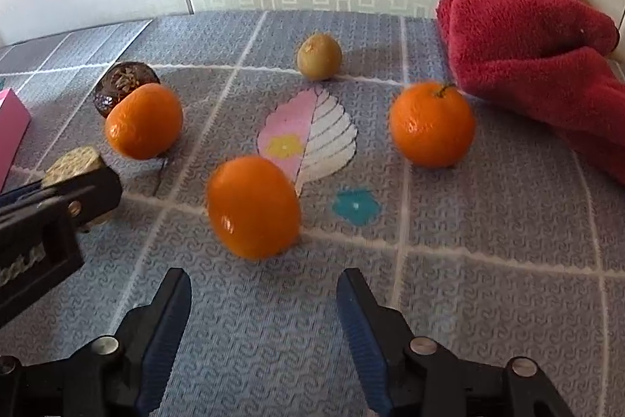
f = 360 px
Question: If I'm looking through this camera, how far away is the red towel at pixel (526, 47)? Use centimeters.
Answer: approximately 13.4cm

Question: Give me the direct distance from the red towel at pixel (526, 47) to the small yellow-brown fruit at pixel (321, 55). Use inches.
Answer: approximately 4.4in

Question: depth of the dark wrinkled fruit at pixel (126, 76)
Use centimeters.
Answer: approximately 19.4cm

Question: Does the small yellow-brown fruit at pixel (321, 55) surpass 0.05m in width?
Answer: no

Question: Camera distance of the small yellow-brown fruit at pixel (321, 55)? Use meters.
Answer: approximately 0.186m

